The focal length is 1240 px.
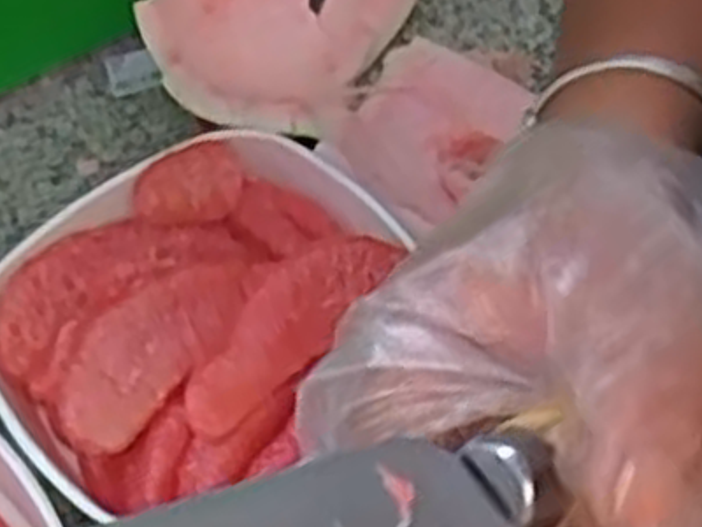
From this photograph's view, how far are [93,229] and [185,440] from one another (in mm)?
109

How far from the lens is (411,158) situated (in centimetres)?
55.7

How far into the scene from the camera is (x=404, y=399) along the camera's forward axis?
0.711ft

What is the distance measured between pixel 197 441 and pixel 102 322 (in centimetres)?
5.8

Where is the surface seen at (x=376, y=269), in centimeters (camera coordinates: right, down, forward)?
(1.0, 0.2, 48.6)

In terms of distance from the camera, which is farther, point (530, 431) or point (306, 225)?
point (306, 225)

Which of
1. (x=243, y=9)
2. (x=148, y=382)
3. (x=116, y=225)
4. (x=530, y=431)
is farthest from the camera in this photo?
(x=243, y=9)

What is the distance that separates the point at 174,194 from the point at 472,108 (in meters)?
0.15

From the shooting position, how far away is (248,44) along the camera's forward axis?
617mm

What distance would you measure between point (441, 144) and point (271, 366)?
0.15 meters

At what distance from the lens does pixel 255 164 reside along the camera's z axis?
53.8cm

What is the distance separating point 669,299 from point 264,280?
30.0 cm

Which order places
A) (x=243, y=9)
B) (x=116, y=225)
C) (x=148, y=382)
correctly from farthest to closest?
(x=243, y=9) > (x=116, y=225) > (x=148, y=382)

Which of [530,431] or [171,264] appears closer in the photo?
[530,431]

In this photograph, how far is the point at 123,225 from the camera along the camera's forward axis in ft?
1.74

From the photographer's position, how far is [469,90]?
57.7 centimetres

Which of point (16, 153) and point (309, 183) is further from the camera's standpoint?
point (16, 153)

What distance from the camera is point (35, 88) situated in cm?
64.8

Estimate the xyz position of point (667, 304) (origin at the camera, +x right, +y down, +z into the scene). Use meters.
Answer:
(0.052, 0.007, 0.203)

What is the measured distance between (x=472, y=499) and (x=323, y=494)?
1.22 inches

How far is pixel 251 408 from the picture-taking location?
467mm

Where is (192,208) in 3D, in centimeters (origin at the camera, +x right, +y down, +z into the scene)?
(-6.7, -2.4, 53.0)

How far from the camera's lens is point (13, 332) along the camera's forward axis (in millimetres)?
503
